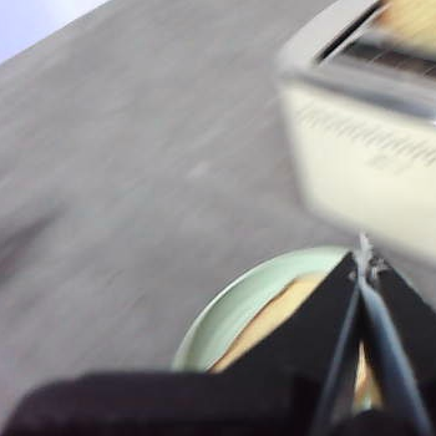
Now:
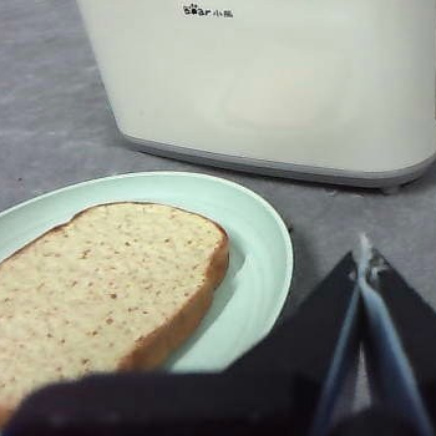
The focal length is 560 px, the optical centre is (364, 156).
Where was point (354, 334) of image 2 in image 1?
on the gripper
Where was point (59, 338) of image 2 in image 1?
hidden
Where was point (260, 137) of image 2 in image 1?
[414, 236]
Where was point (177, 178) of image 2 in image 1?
hidden
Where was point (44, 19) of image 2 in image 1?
[224, 29]
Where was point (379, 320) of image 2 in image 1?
on the gripper
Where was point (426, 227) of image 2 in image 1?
out of view
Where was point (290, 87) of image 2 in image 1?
out of view
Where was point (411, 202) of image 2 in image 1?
out of view
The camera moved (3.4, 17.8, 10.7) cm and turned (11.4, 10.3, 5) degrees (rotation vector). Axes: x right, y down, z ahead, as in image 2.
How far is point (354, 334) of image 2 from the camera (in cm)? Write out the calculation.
Match in image 1: it moves with the camera, so can't triangulate
Estimated depth ≈ 11.2 cm
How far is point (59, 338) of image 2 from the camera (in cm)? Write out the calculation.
Match in image 1: hidden, so can't triangulate
Estimated depth ≈ 24.9 cm
